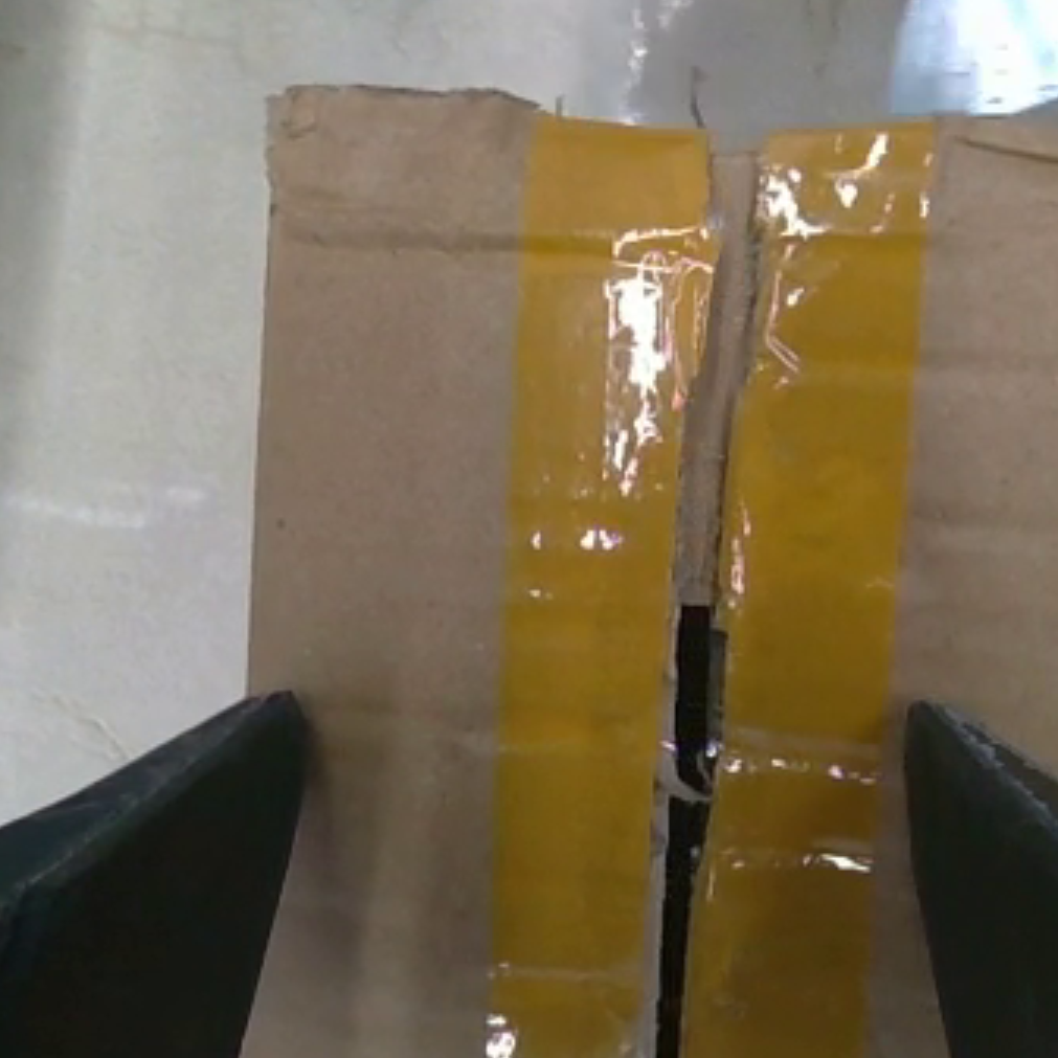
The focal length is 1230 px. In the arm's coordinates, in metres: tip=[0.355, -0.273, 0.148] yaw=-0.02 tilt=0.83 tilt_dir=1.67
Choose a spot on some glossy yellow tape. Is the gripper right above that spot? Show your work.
Glossy yellow tape: at (795, 679)
Where the gripper would land: (596, 729)
Error right in the image ≈ 0.024 m
Error up in the image ≈ 0.006 m
Image right, in the arm's axes = (cos(yaw), sin(yaw)) = (cos(-0.02), sin(-0.02)) = (1.000, -0.020)
Image up, in the arm's axes = (-sin(yaw), cos(yaw)) = (0.020, 1.000)
Move = error right * image right + error up * image up = 0.024 * (1.000, -0.020) + 0.006 * (0.020, 1.000) = (0.024, 0.006) m
Goal = tip + move = (0.355, -0.273) + (0.024, 0.006) = (0.379, -0.267) m
Distance to move = sqrt(0.024^2 + 0.006^2) = 0.025 m
Lined up (within 0.02 m)? 0.025 >= 0.02, so no
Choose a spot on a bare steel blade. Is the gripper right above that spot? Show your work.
Bare steel blade: at (1034, 23)
Where the gripper would land: (596, 729)
Error right in the image ≈ 0.051 m
Error up in the image ≈ 0.085 m
Image right, in the arm's axes = (cos(yaw), sin(yaw)) = (cos(-0.02), sin(-0.02)) = (1.000, -0.020)
Image up, in the arm's axes = (-sin(yaw), cos(yaw)) = (0.020, 1.000)
Move = error right * image right + error up * image up = 0.051 * (1.000, -0.020) + 0.085 * (0.020, 1.000) = (0.053, 0.084) m
Goal = tip + move = (0.355, -0.273) + (0.053, 0.084) = (0.408, -0.189) m
Distance to move = sqrt(0.053^2 + 0.084^2) = 0.099 m
Lined up (within 0.02 m)? 0.099 >= 0.02, so no
